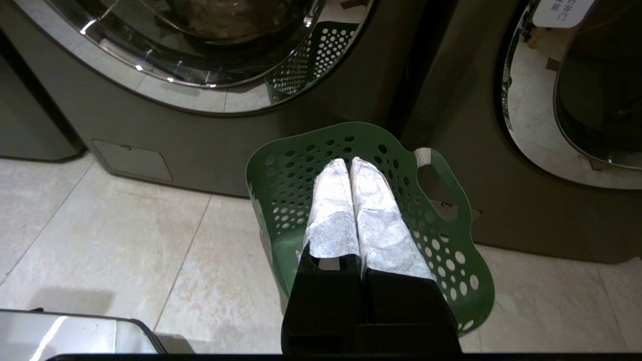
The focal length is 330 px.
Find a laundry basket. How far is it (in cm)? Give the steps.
Pixel: (315, 56)
Edge pixels: (298, 48), (324, 73)
Size in pixels = √((324 - 298)² + (73 - 48)²) = 36 px
Real size ≈ 5.4 cm
Distance from the camera = focal length · real size / size in pixels = 330 · 5.4 / 36 = 49.5 cm
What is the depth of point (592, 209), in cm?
64.4
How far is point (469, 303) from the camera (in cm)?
47.7
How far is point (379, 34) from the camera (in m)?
0.453
